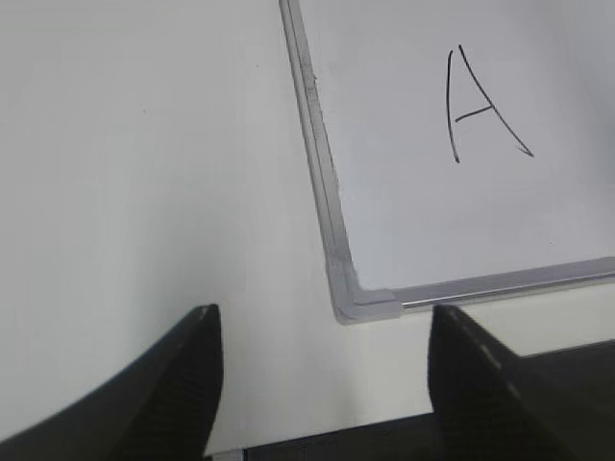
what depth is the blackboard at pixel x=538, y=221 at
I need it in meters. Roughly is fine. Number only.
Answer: 0.37
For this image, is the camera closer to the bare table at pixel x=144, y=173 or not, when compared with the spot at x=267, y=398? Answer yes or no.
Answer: No.
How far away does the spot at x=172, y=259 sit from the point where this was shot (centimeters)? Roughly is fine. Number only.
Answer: 37
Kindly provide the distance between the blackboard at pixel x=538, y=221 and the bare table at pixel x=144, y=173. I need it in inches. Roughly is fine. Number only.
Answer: 13
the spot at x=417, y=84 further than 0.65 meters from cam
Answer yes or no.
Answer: No.
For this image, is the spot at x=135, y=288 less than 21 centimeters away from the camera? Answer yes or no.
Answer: No.
